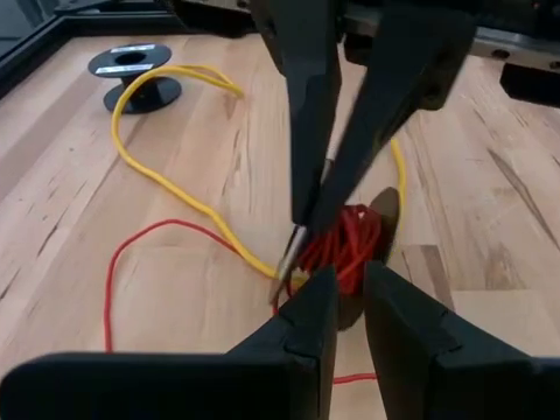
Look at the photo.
does the gripper need to shift right to line up with the small black reel no
Report the small black reel's offset above or below the gripper's aim line in the end effector's frame. 6.7 centimetres up
How far is the small black reel in front of your fingers, counting only the direction they point? 24.5 centimetres
